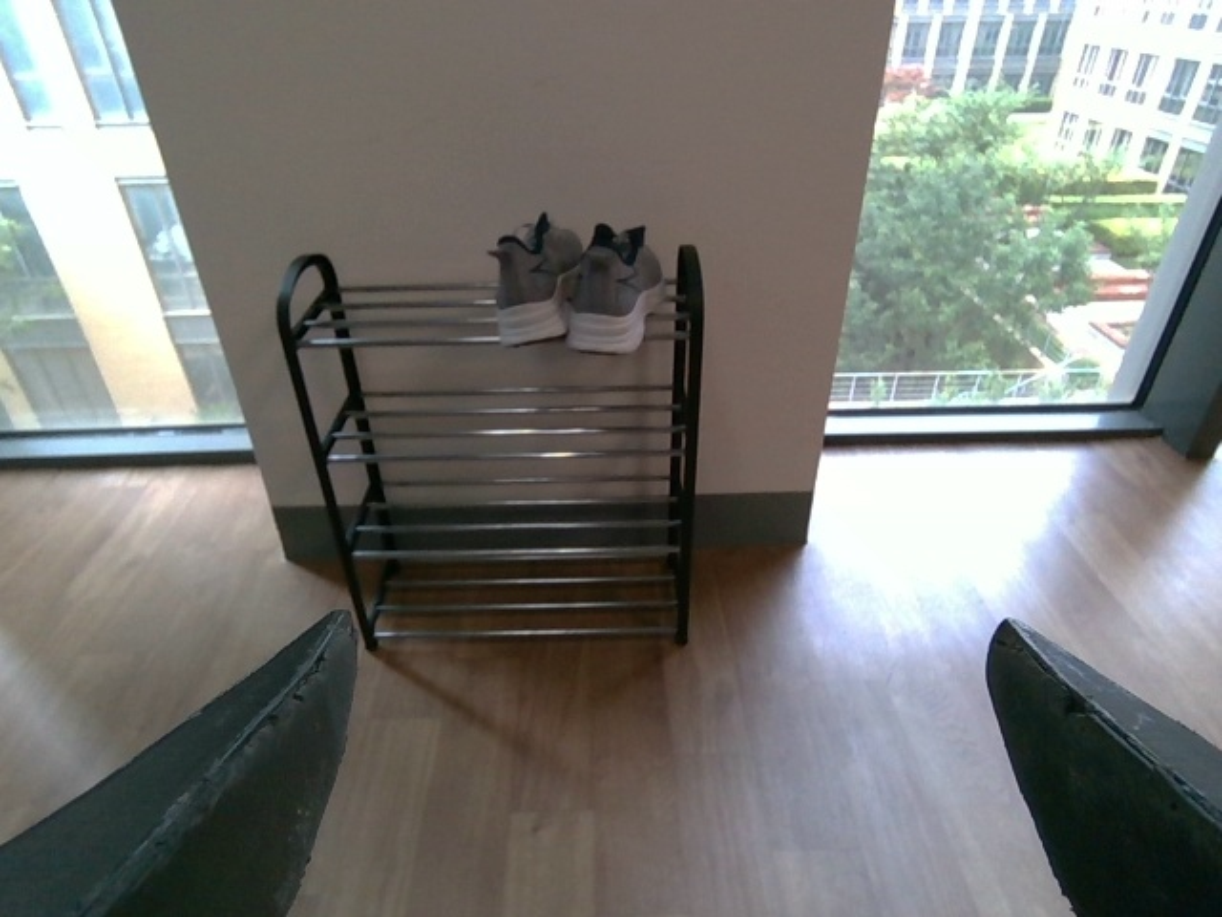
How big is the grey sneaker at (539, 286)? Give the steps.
Actual span ≈ 13.3 cm
Edges: (532, 224), (546, 339)
Span in pixels = √((546 − 532)² + (339 − 224)²) = 116 px
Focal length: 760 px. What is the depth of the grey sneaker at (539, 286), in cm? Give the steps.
Distance = focal length × actual span / span in pixels = 760 × 13.3 / 116 = 87.1 cm
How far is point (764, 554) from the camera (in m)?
1.28
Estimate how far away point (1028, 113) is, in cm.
135.1
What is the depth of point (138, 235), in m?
1.37
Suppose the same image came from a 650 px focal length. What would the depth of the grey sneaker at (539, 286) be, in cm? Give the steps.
Distance = focal length × actual span / span in pixels = 650 × 13.3 / 116 = 74.5 cm
